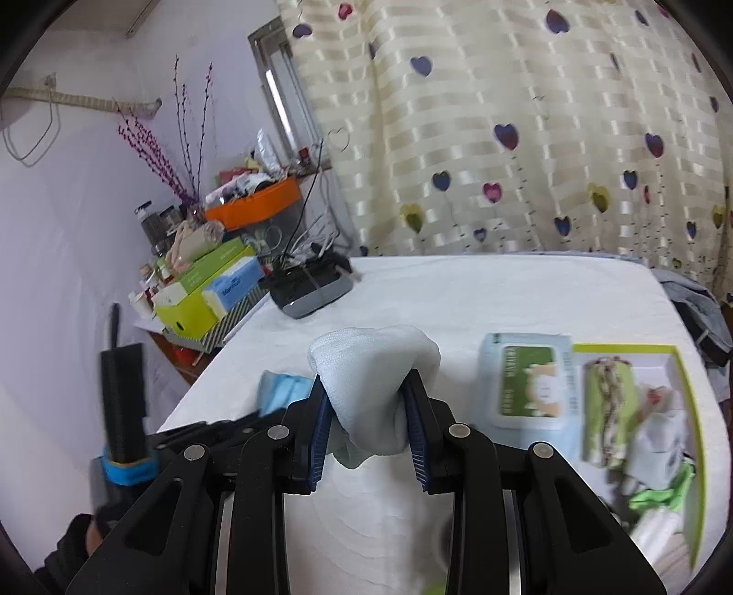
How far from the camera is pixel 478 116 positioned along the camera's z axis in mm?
472

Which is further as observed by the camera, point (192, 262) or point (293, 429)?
point (192, 262)

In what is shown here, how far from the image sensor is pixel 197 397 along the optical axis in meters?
0.38

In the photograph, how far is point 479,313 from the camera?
362 mm

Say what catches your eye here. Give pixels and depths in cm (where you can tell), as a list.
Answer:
- green-rimmed tray [692, 412]
- cream curtain [527, 137]: 43.6 cm
- bunched pale cloth [374, 380]: 10.0 cm

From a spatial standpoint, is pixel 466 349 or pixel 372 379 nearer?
pixel 372 379

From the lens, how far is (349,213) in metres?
0.61

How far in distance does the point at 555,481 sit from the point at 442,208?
61.7 cm

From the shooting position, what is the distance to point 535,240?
0.60m

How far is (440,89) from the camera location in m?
0.45

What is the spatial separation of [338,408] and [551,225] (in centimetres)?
64.2

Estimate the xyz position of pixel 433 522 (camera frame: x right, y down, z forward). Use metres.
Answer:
(0.056, 0.176, 0.176)

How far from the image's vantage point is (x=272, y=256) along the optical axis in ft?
2.55

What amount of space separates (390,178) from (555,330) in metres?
0.47

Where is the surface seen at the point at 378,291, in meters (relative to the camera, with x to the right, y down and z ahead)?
(0.024, -0.027, 0.479)

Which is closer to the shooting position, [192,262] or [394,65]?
[394,65]

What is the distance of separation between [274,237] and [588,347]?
77.7 cm

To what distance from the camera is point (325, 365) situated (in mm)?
106
